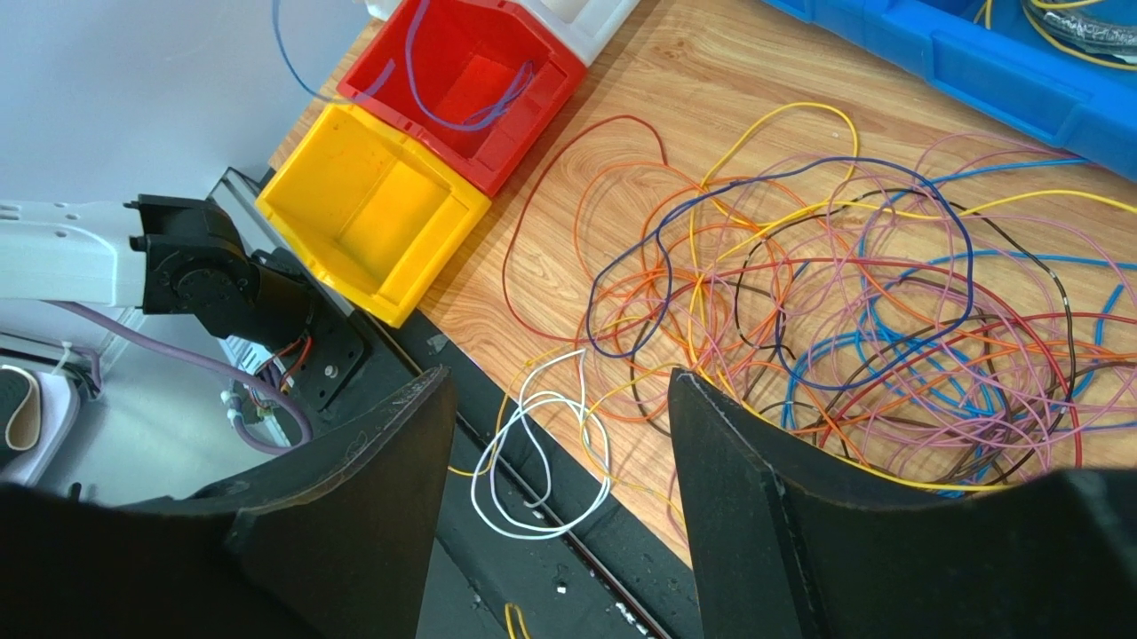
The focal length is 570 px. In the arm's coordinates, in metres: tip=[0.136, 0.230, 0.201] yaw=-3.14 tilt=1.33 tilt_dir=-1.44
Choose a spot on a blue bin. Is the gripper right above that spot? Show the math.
Blue bin: pixel (1063, 98)
Where the gripper would land: (730, 478)
Gap right in the image ≈ 0.169 m
Gap up in the image ≈ 0.139 m
Image right, in the arm's axes = (cos(yaw), sin(yaw)) = (cos(-3.14), sin(-3.14)) = (-1.000, -0.002)
Image up, in the arm's axes = (-sin(yaw), cos(yaw)) = (0.002, -1.000)
Move = gap right · image right + gap up · image up = 0.169 · (-1.000, -0.002) + 0.139 · (0.002, -1.000) = (-0.169, -0.139) m
Goal = tip + move = (0.136, 0.230) + (-0.169, -0.139) = (-0.033, 0.091) m
Length of the move = √((-0.169)² + (-0.139)²) = 0.219 m
Lined up (within 0.02 m)? 0.219 ≥ 0.02, so no
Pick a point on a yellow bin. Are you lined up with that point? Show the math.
Yellow bin: pixel (373, 209)
Where the gripper would land: (730, 478)
Gap right in the image ≈ -0.299 m
Gap up in the image ≈ 0.262 m
Image right, in the arm's axes = (cos(yaw), sin(yaw)) = (cos(-3.14), sin(-3.14)) = (-1.000, -0.002)
Image up, in the arm's axes = (-sin(yaw), cos(yaw)) = (0.002, -1.000)
Move = gap right · image right + gap up · image up = -0.299 · (-1.000, -0.002) + 0.262 · (0.002, -1.000) = (0.300, -0.261) m
Goal = tip + move = (0.136, 0.230) + (0.300, -0.261) = (0.436, -0.031) m
Length of the move = √(0.300² + (-0.261)²) = 0.398 m
Lined up (within 0.02 m)? 0.398 ≥ 0.02, so no
